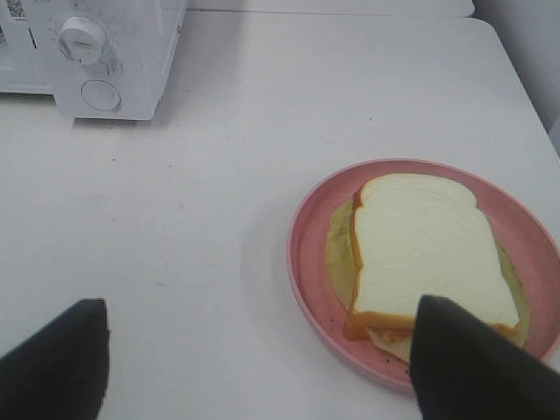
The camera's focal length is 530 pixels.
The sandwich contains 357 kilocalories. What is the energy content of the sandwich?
The sandwich contains 357 kilocalories.
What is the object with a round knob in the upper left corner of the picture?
A grey appliance-like box
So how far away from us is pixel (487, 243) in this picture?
It's 15.2 in away.
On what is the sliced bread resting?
The sliced bread is resting on a plate.
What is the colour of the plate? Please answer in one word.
Pink
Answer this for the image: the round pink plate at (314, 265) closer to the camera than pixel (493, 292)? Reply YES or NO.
NO
